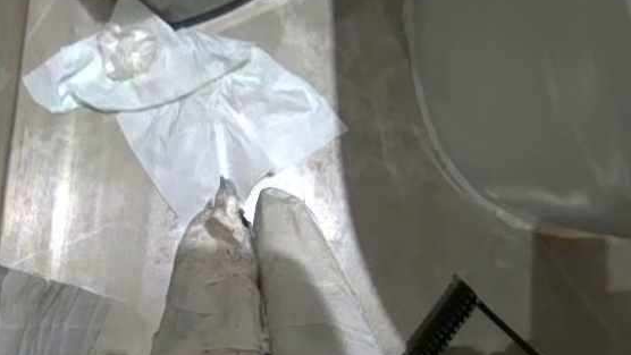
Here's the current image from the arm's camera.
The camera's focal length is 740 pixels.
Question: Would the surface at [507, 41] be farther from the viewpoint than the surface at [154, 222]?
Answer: no

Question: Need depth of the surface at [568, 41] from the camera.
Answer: 17.7 inches

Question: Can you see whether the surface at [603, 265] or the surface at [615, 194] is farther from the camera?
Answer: the surface at [603, 265]

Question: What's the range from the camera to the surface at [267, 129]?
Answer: 25.9 inches

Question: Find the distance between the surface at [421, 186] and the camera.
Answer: 26.4 inches

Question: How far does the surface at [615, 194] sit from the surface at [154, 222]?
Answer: 13.9 inches

